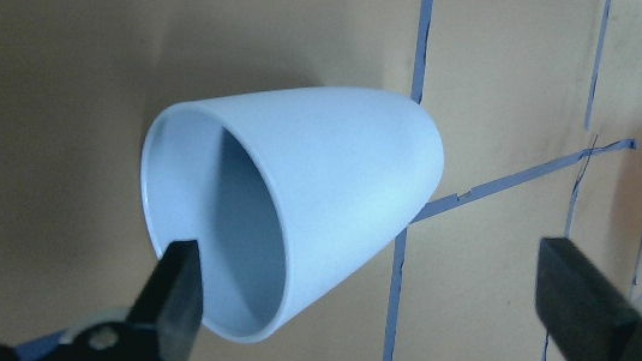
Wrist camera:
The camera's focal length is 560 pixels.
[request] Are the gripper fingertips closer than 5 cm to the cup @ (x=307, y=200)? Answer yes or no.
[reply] Yes
